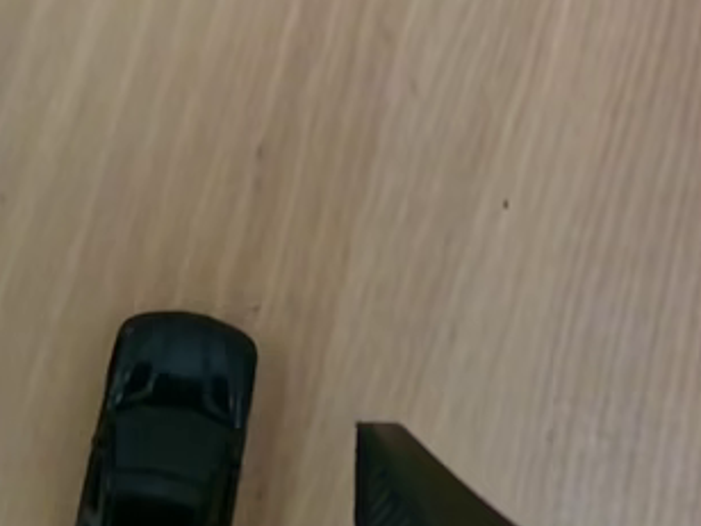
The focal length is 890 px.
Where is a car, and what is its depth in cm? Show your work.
Pixel: (158, 504)
Endpoints: (82, 493), (232, 523)
Span in the image = sqrt((232 - 82)^2 + (523 - 493)^2) = 153 px
True span: about 2.7 cm
Distance = focal length * true span / span in the image = 890 * 2.7 / 153 = 15.7 cm
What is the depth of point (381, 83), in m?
0.188
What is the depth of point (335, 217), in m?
0.182
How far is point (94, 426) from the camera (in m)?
0.173
